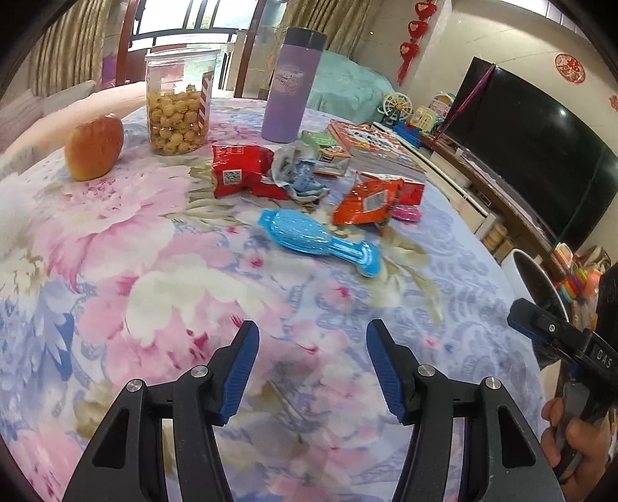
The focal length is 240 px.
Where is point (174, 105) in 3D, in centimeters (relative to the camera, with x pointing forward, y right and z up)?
(20.1, -16.6, 19.1)

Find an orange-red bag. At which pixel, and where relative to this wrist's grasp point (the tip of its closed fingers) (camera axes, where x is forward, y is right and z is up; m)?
(367, 200), offset (0.071, 0.048, 0.091)

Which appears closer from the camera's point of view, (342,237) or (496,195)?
(342,237)

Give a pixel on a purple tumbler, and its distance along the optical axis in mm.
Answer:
[291, 85], 258 mm

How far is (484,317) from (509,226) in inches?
47.34

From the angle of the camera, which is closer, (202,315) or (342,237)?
(202,315)

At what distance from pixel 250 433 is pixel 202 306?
8.1 cm

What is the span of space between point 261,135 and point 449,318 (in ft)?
1.159

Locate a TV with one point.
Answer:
(540, 154)

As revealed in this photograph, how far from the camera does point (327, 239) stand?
180 mm

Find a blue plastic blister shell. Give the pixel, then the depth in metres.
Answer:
(309, 236), 0.174 metres

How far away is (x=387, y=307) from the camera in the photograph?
172 mm

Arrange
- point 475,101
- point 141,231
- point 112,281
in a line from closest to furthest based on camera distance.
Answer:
point 112,281 → point 141,231 → point 475,101

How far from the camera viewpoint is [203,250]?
15.9 cm

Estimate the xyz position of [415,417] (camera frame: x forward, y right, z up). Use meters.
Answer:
(0.061, 0.034, -0.050)

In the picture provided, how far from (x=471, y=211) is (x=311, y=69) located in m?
1.174

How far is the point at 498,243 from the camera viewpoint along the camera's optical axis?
98.6 cm

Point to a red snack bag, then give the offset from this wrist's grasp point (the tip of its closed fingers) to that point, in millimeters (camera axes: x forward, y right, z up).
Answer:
(239, 169), offset (49, -60, 114)

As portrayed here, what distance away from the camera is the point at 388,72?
1.508m

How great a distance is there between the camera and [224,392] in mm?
67

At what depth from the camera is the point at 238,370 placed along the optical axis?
8.3cm

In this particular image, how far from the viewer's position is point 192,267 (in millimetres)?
148

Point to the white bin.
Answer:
(522,266)
